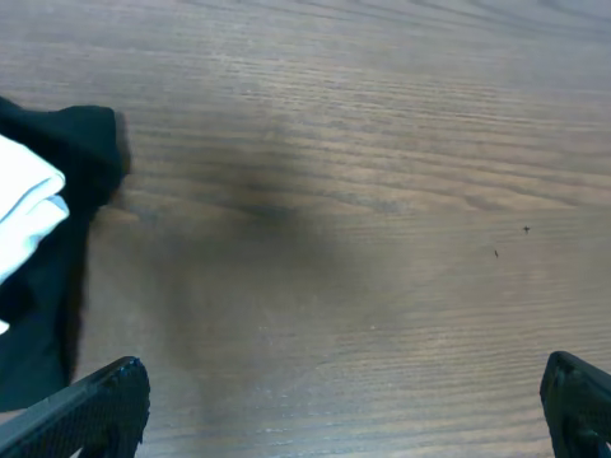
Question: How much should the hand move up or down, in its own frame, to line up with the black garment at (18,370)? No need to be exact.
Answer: 8 cm down.

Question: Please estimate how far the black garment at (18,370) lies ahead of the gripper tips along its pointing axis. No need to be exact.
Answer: 8 cm.

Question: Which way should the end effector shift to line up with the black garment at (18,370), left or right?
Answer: Left.

